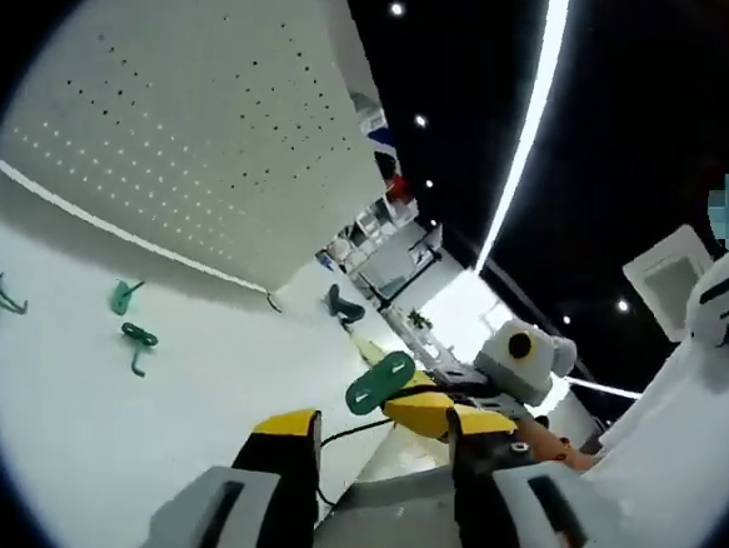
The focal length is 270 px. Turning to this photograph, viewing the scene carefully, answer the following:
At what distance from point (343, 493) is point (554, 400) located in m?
5.97

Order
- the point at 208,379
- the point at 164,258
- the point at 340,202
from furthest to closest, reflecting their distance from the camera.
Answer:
the point at 340,202, the point at 164,258, the point at 208,379

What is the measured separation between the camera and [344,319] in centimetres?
99.6

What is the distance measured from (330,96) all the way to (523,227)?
3803mm

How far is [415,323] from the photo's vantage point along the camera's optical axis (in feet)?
13.46

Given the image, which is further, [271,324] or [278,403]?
[271,324]

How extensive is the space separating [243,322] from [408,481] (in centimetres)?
36.3

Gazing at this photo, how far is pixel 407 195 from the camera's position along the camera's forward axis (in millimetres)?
4932

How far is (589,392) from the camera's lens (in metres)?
3.65

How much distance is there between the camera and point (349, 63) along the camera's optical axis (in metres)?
2.40

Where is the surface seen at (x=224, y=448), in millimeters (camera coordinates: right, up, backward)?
(-144, -171, -195)

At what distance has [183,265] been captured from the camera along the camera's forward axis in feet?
1.20

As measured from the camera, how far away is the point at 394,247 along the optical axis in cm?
533.9

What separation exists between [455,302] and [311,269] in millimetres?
4806

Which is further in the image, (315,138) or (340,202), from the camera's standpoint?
(340,202)

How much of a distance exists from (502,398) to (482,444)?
14.8 centimetres

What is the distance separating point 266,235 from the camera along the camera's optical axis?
46.9 centimetres

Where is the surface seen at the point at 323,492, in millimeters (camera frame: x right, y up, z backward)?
(-56, -264, -239)

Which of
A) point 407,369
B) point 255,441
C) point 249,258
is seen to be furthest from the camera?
point 249,258

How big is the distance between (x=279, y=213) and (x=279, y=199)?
31mm

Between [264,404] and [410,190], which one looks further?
[410,190]

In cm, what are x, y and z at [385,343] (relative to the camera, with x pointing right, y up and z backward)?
(10.8, -35.9, -133.7)

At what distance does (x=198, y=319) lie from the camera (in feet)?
1.04
